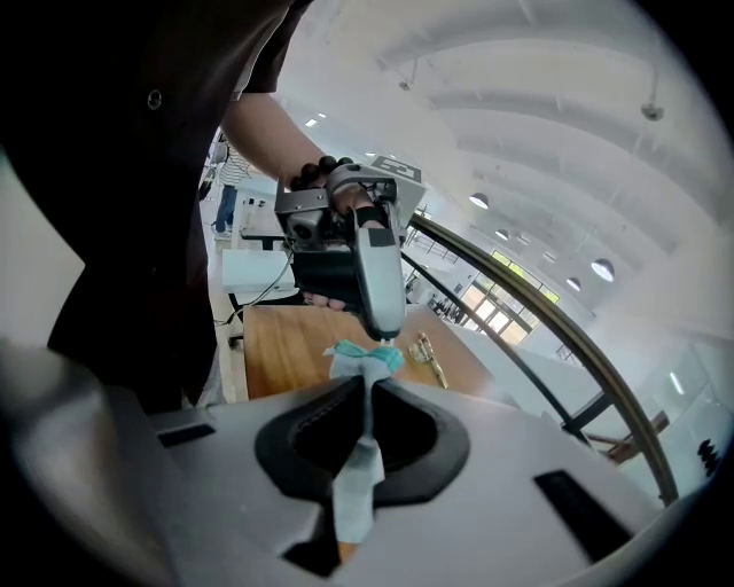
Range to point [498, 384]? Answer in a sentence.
Measured from the camera, point [498, 384] is 417 mm away.
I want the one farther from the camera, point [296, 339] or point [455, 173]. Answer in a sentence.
For point [296, 339] versus point [455, 173], the deeper object is point [455, 173].
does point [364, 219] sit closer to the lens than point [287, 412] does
No.
